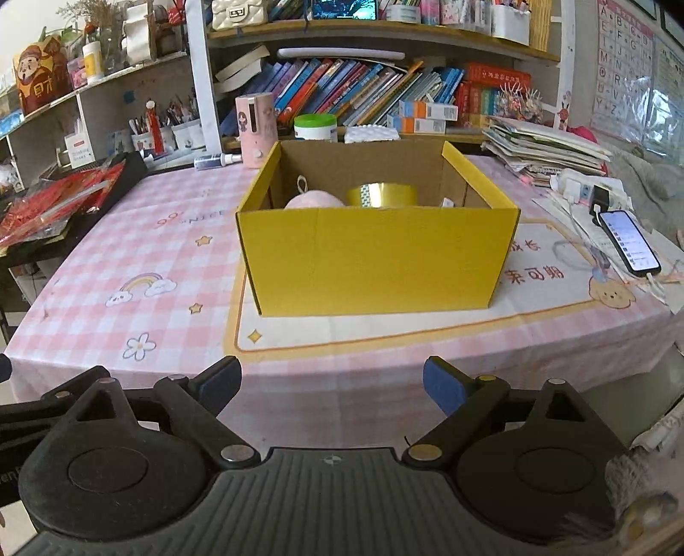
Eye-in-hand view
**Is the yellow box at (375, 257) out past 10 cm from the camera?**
yes

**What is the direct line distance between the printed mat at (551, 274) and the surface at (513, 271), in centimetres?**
6.4

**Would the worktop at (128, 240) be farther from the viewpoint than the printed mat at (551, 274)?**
yes

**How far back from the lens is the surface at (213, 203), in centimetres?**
55.0

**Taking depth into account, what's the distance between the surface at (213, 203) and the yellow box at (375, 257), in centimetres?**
39.4

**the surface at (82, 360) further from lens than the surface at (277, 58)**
no

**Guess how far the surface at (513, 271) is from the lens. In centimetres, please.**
37.0

